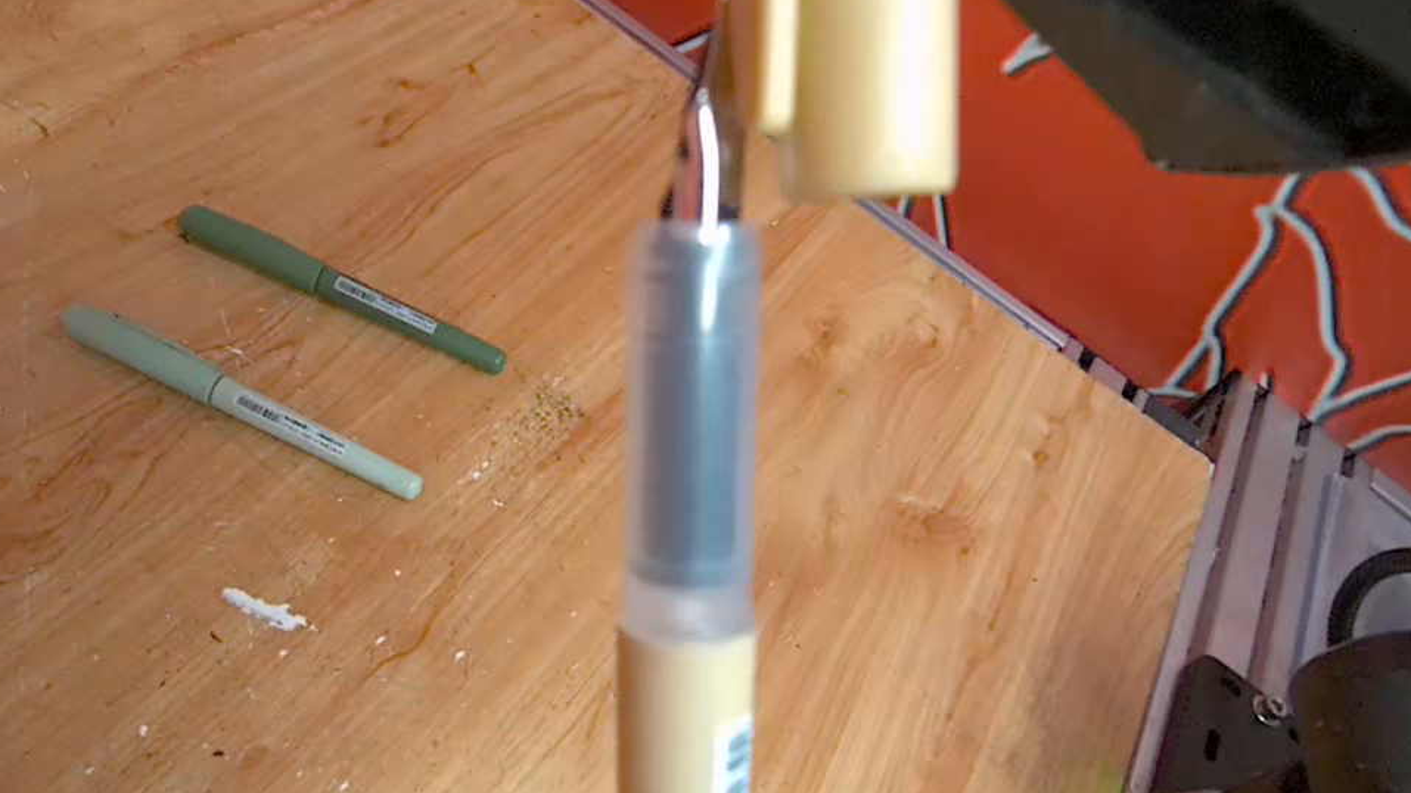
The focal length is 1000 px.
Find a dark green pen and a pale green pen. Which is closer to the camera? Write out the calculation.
Dark green pen: pixel (218, 233), depth: about 39.8 cm
Pale green pen: pixel (180, 369), depth: about 35.9 cm
Depths: 35.9 < 39.8
Answer: pale green pen
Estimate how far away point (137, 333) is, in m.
0.362
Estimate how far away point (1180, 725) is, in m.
0.425
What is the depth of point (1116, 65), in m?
0.097
